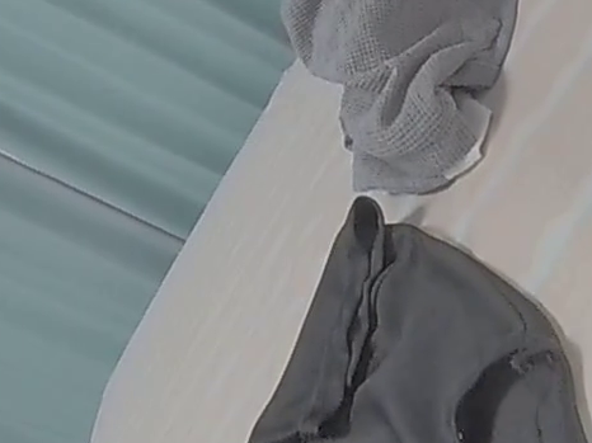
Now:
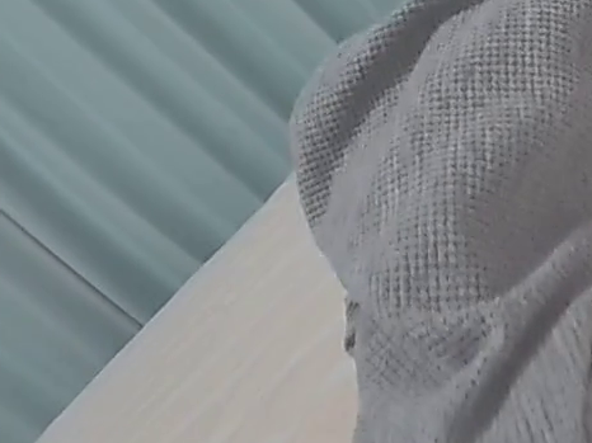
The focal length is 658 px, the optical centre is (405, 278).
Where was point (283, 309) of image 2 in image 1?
[301, 156]
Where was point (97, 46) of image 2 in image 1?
[84, 8]
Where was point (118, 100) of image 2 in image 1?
[115, 50]
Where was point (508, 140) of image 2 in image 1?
out of view
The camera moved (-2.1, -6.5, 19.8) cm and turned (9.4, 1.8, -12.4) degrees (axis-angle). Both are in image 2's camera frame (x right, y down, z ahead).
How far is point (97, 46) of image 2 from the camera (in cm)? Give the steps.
Match in image 1: (84, 8)
Lens distortion: too large to triangulate
Depth by eye ≈ 127.2 cm
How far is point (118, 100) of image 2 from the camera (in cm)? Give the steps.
Match in image 1: (115, 50)
Lens distortion: too large to triangulate
Depth by eye ≈ 132.5 cm
